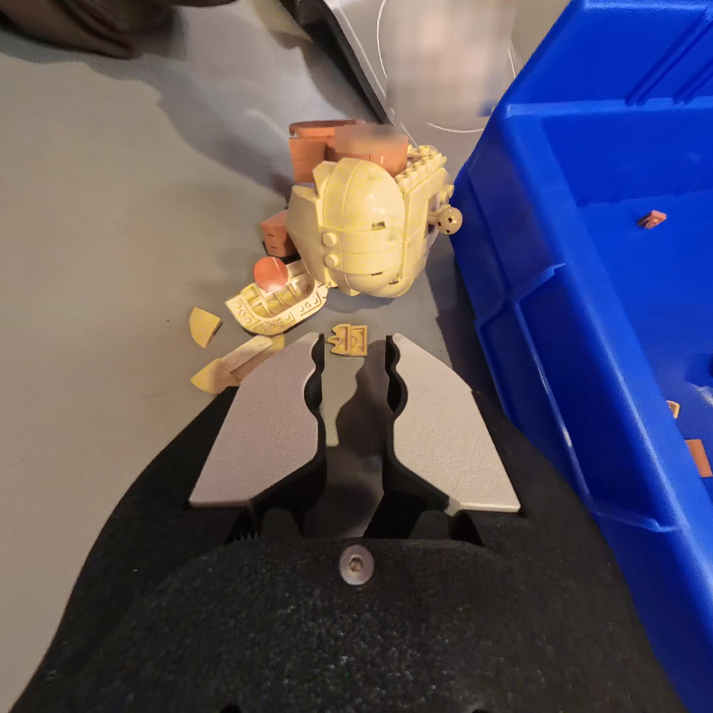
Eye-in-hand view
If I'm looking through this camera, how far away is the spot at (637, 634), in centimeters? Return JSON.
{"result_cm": 4.7}
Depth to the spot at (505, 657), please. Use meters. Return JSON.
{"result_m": 0.041}
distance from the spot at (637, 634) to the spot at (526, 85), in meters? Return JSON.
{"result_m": 0.143}
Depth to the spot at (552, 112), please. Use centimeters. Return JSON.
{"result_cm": 10.8}
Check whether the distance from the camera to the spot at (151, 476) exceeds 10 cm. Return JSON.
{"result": false}
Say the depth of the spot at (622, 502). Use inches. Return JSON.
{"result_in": 3.5}
